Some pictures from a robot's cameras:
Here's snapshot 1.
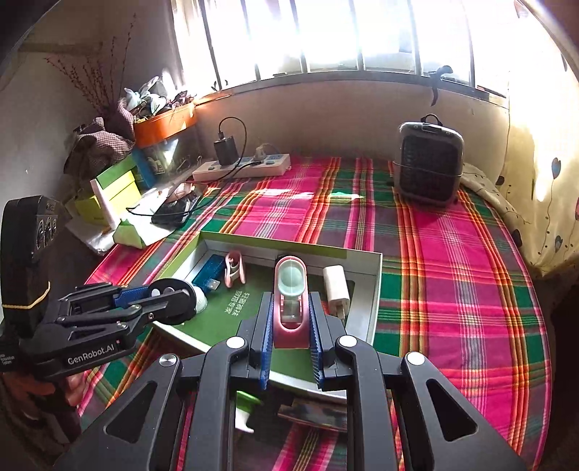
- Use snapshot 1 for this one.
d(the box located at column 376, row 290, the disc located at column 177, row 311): 179 millimetres
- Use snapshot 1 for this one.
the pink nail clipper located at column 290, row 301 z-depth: 111 millimetres
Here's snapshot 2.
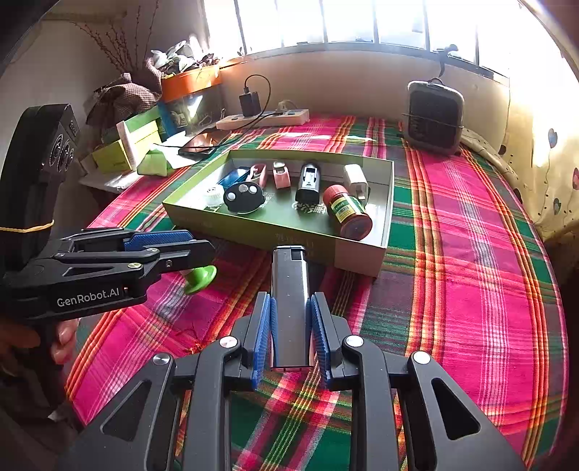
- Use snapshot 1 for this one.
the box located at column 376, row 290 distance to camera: 198 millimetres
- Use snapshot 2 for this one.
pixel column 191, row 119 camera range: 597 millimetres
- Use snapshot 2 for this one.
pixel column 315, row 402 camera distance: 112 millimetres
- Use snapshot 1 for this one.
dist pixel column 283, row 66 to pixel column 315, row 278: 549 millimetres
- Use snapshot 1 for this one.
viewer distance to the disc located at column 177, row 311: 158 millimetres
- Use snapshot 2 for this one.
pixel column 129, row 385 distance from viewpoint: 49 millimetres
